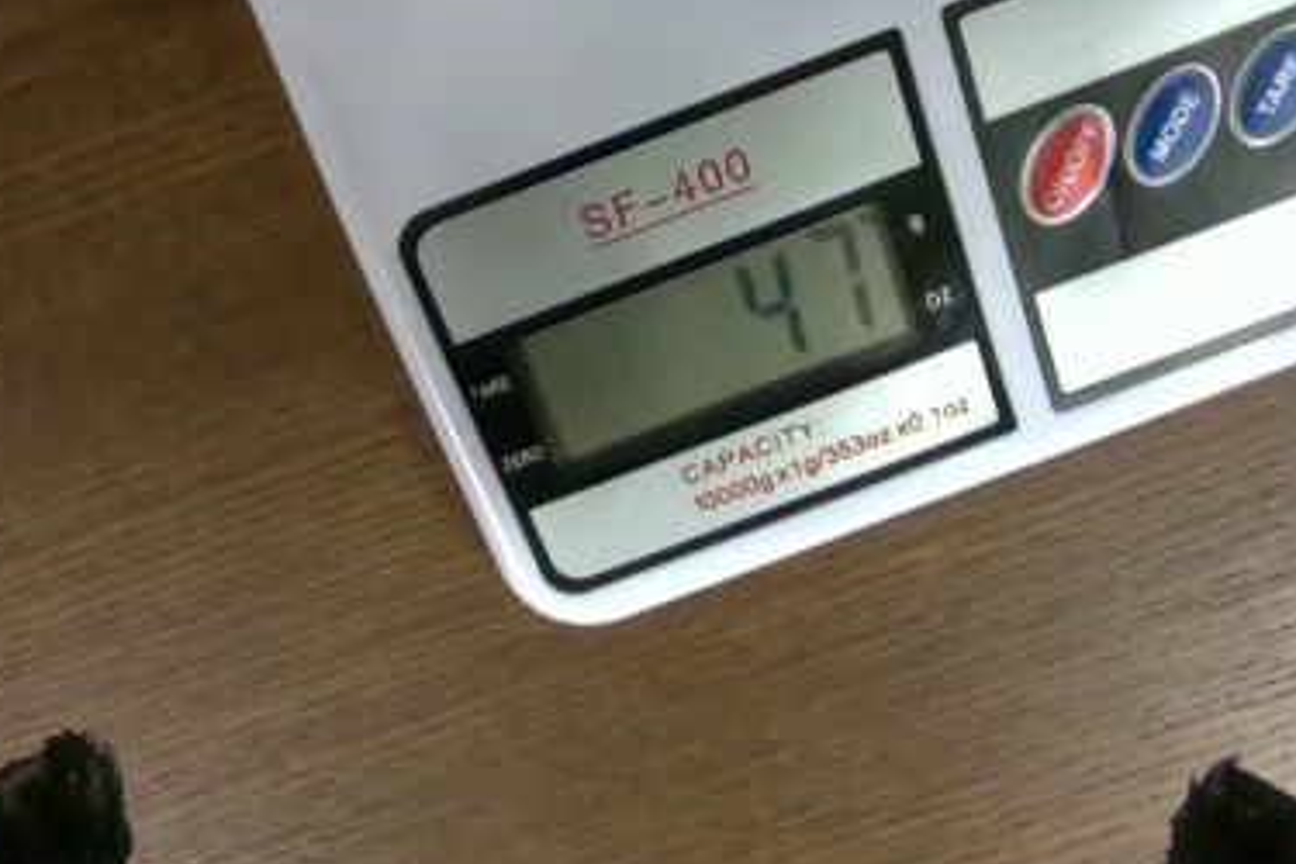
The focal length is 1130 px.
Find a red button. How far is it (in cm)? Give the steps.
Location: (1069, 157)
Endpoints: (1040, 222), (1097, 107)
Size in pixels = √((1097 - 1040)² + (222 - 107)²) = 128 px
Actual size ≈ 1.6 cm
Depth = focal length × actual size / size in pixels = 1130 × 1.6 / 128 = 14.1 cm
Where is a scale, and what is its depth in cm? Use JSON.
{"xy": [893, 129], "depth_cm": 14.5}
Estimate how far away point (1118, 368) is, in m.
0.155
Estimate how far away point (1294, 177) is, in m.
0.149
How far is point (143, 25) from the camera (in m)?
0.160
